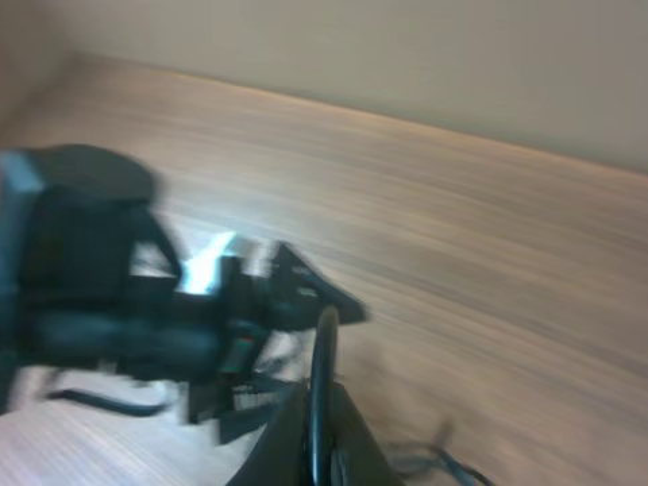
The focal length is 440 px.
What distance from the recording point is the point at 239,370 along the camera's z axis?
0.865ft

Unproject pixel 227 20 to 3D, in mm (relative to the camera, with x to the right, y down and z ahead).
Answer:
(-137, -315, 616)

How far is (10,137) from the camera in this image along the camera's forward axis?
764 millimetres

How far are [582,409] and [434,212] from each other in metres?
0.251

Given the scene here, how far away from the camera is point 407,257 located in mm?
506

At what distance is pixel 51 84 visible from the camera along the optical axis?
2.701 feet

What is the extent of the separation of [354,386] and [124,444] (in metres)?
0.250

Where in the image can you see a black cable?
[323, 371]

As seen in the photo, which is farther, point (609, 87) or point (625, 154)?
point (625, 154)

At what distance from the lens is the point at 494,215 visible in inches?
20.11

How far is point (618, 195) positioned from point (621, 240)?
0.199 feet

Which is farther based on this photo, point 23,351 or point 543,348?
point 543,348

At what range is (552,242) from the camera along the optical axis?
18.95 inches

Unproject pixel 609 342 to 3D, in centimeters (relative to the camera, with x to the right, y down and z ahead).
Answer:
(27.4, 9.5, 42.1)

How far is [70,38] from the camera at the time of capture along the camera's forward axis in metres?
0.831

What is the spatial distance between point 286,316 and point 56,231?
12.3cm

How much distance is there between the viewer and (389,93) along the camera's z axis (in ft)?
1.952

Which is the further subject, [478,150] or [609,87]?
[478,150]
